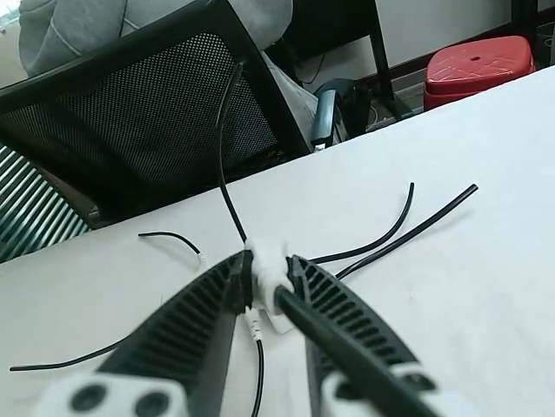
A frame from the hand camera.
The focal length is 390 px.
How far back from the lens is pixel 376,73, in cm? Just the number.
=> 162
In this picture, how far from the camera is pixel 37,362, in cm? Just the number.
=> 37
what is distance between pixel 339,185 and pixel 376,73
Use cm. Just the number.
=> 139
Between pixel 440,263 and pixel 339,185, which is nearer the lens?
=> pixel 440,263
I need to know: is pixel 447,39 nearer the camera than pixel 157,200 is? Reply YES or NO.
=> NO
